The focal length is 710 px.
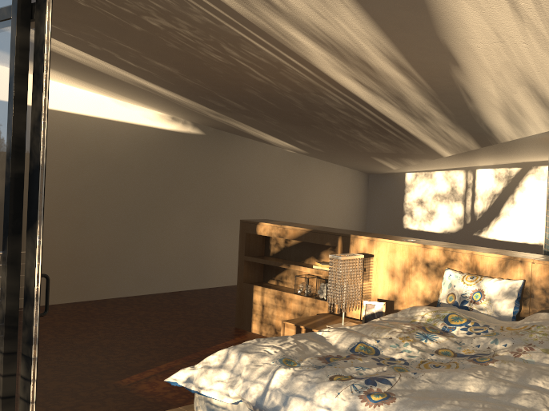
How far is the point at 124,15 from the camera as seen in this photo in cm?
436

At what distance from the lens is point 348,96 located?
5.41 metres

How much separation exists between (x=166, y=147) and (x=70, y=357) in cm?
310

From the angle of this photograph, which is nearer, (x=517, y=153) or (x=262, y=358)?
(x=262, y=358)

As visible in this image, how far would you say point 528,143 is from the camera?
6228 mm

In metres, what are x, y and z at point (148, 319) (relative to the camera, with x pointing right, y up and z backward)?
(-1.14, -1.04, -6.71)

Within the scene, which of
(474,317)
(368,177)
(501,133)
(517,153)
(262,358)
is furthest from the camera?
(368,177)

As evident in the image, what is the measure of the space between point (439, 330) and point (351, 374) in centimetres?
102

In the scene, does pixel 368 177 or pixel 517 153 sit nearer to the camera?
pixel 517 153

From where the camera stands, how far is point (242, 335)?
6179mm

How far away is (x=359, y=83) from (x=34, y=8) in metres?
2.59

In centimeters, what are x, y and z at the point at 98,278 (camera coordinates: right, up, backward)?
(-179, -75, -754)

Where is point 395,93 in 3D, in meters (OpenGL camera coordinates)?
(0.87, 0.81, -5.03)

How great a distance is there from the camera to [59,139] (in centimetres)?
716

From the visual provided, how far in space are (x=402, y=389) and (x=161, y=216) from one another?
545 cm

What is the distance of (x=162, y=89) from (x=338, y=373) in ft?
13.5

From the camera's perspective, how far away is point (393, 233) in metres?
9.89

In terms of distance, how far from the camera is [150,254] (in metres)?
7.93

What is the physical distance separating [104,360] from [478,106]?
327cm

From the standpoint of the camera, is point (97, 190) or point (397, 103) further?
point (97, 190)

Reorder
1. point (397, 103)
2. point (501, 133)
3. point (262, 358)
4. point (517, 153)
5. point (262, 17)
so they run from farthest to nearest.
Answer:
point (517, 153) > point (501, 133) > point (397, 103) > point (262, 17) > point (262, 358)

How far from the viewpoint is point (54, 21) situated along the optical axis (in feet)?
15.8

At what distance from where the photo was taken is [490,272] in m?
4.50
